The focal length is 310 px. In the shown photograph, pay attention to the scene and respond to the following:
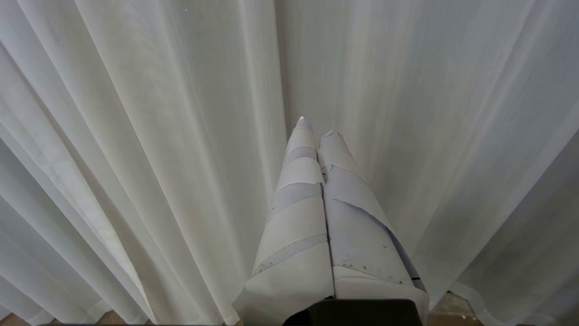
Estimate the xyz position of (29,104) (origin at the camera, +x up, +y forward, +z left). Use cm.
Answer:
(8.0, 42.1, 35.9)

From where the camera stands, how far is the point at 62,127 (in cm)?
45.0

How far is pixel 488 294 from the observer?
882 mm

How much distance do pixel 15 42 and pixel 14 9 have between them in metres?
0.041

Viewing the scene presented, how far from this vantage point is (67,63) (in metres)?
0.395

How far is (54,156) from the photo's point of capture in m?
0.473

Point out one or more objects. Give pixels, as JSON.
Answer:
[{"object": "curtains", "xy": [142, 134]}]

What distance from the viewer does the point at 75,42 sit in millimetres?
382

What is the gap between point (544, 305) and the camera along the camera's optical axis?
2.668ft

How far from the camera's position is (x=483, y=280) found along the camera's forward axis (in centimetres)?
85.7

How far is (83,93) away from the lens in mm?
423

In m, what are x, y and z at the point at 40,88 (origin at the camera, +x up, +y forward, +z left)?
(0.101, 0.413, 0.337)
